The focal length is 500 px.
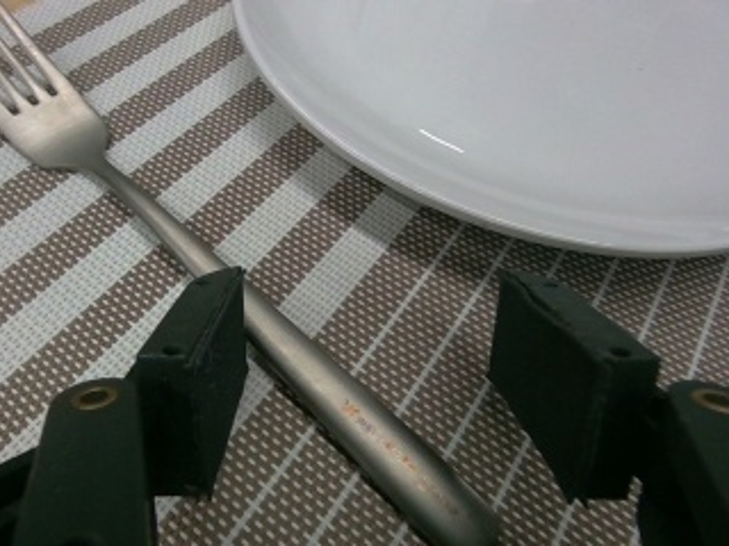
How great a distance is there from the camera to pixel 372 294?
12.1cm

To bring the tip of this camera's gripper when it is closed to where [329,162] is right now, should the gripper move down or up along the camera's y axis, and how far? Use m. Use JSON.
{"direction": "up", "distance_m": 0.038}

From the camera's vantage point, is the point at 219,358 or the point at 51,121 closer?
the point at 219,358

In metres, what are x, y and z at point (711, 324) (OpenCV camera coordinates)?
(0.087, 0.013, 0.130)

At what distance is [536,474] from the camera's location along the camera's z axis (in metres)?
0.105

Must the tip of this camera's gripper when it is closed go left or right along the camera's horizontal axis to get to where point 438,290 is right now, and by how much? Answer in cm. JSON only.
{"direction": "right", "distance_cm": 1.8}

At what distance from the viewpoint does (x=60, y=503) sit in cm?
4.5

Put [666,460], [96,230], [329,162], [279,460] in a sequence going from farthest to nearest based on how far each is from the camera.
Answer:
[329,162] > [96,230] > [279,460] > [666,460]

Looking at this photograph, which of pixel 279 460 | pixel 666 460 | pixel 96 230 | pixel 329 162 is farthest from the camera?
pixel 329 162

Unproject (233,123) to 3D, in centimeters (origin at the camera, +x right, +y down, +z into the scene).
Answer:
(-3.9, -4.4, 14.4)

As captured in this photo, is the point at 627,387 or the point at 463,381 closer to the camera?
the point at 627,387

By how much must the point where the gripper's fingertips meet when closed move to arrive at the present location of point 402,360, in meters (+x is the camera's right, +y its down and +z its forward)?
(0.008, 0.013, 0.001)

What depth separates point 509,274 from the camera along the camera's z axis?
9.4cm

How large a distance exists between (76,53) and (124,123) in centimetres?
3.7

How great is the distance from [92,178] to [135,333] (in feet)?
0.159

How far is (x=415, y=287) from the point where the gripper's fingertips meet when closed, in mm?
17

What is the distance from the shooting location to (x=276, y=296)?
0.117m

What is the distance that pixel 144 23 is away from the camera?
16.2 cm

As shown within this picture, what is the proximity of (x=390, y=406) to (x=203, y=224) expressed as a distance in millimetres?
65

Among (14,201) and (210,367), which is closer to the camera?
(210,367)

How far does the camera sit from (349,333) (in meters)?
0.115

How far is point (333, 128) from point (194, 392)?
80 millimetres

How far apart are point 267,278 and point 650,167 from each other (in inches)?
4.41

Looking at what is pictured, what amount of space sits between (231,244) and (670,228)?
106 millimetres

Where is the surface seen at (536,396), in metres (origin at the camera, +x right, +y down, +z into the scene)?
(0.028, 0.020, 0.083)

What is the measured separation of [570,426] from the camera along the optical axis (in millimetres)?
74

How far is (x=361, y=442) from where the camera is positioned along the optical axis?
0.091 m
